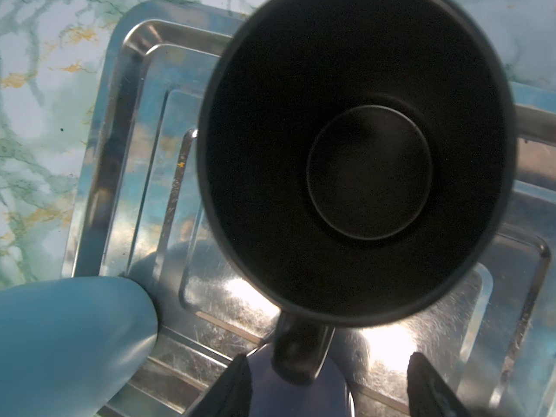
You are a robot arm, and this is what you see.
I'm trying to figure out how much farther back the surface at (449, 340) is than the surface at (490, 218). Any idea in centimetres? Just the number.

8.7

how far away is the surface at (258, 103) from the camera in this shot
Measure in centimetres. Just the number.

9.9

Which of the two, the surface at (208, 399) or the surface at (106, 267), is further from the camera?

surface at (106, 267)

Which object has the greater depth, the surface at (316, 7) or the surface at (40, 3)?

surface at (40, 3)

